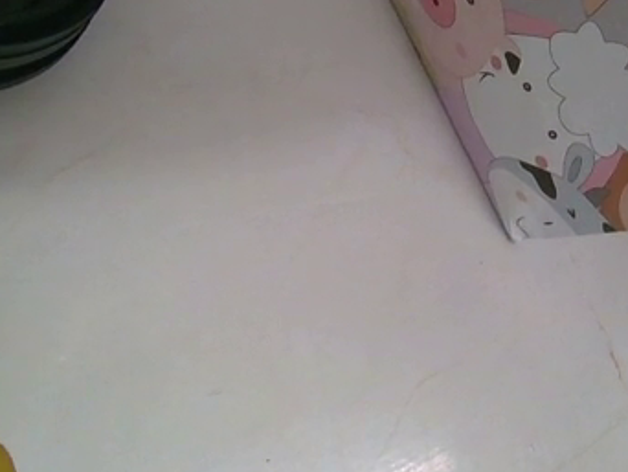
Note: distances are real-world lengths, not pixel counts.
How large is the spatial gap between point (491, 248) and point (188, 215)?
0.127m

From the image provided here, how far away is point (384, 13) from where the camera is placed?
28.5cm

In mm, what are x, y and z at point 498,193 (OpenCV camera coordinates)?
(74, -17, 285)

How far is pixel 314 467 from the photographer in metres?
0.259

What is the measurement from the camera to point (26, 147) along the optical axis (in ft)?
0.749

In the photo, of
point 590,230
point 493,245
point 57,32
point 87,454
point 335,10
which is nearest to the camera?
point 57,32

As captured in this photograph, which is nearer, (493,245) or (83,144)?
(83,144)

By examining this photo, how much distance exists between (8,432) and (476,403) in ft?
0.558

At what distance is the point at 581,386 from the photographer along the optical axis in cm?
31.3

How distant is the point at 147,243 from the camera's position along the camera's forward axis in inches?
9.49

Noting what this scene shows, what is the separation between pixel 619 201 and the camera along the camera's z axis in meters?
0.232

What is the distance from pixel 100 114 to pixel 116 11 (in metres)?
0.036

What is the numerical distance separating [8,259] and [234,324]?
0.074 m

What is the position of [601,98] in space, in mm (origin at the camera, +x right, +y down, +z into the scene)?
(88, -42, 213)

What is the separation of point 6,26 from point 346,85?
129mm

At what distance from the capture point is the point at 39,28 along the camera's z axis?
0.610 ft

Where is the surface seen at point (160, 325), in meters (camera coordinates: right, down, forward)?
(-0.050, 0.029, 0.241)

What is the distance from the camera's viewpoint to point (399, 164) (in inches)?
11.13

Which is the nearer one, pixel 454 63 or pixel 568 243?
pixel 454 63

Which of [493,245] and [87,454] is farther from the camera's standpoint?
[493,245]

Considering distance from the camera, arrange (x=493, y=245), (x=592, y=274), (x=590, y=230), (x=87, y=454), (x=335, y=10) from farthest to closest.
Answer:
(x=592, y=274) > (x=493, y=245) > (x=335, y=10) > (x=590, y=230) > (x=87, y=454)

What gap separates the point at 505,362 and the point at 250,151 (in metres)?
0.137

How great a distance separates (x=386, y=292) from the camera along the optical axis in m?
0.276
